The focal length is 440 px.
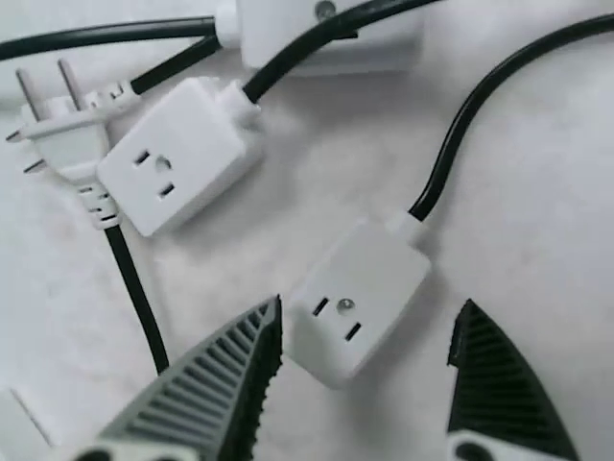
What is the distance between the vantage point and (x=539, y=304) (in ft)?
0.425

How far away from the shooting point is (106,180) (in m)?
0.131

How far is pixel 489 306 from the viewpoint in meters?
0.133

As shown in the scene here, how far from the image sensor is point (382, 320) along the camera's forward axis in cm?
12.2

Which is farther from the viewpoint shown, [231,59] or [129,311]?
[129,311]

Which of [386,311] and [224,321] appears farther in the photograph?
[224,321]

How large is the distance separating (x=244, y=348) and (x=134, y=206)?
0.056 meters

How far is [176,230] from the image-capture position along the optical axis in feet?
0.488

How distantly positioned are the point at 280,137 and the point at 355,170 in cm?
2.5

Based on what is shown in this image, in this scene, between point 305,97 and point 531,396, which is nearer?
point 531,396

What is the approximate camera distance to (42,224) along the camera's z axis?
0.524ft

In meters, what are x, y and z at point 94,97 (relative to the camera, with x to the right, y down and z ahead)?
(-0.062, -0.039, 0.133)

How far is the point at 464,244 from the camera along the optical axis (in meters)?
0.130

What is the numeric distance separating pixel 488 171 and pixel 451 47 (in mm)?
35

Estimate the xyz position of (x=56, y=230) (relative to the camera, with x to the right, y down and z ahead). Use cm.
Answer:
(-8.8, 0.2, 15.9)

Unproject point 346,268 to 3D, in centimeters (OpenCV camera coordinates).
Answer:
(1.4, 1.2, 12.4)

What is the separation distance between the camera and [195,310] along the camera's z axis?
15.6cm

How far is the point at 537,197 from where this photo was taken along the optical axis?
0.123m

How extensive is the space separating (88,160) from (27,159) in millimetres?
38

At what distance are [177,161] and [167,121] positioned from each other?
0.011 metres

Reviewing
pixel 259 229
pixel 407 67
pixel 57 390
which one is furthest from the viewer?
pixel 57 390

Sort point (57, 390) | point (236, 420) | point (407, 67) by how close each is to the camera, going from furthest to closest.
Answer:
point (57, 390) → point (407, 67) → point (236, 420)
